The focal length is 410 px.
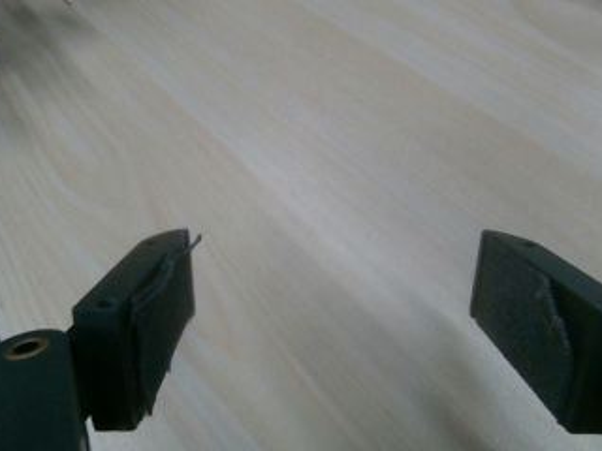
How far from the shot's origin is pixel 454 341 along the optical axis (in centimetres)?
12.2

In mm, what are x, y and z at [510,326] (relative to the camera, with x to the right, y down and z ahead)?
(43, 21, 85)

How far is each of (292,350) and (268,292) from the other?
0.021m

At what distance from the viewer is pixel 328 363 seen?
0.124 m

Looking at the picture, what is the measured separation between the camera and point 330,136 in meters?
0.163

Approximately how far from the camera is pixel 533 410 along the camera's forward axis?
11.1 cm

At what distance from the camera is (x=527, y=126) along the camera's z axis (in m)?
0.152

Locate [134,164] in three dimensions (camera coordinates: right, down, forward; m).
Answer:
(-0.070, -0.026, 0.170)

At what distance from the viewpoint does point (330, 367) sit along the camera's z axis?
0.124 metres

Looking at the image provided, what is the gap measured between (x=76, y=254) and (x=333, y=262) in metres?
0.099

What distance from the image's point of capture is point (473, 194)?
143mm

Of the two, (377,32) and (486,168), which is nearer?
(486,168)

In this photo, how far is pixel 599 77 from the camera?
15.7 cm

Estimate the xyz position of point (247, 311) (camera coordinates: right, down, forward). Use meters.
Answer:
(-0.018, 0.029, 0.136)

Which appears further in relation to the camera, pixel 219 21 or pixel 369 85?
pixel 219 21

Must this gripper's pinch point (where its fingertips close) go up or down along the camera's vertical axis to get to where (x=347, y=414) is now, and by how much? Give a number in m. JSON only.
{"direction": "down", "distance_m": 0.046}

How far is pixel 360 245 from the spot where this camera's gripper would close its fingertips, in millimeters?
31

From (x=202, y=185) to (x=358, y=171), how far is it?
0.061 m

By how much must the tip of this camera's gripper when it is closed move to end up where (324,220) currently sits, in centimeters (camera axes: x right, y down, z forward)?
(0.1, -1.0, 3.4)

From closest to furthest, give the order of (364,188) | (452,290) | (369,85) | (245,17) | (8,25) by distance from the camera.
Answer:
(452,290), (364,188), (369,85), (245,17), (8,25)

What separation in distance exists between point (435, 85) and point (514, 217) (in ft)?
0.209

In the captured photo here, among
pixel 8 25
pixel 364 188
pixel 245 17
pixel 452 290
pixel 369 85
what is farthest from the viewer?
pixel 8 25

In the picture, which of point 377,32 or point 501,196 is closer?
point 501,196

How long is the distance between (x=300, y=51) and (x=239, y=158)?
0.203 feet

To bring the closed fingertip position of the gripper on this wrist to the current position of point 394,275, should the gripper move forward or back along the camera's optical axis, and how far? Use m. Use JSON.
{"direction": "forward", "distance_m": 0.021}

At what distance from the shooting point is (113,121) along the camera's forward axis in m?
0.183

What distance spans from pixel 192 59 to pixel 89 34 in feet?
0.219
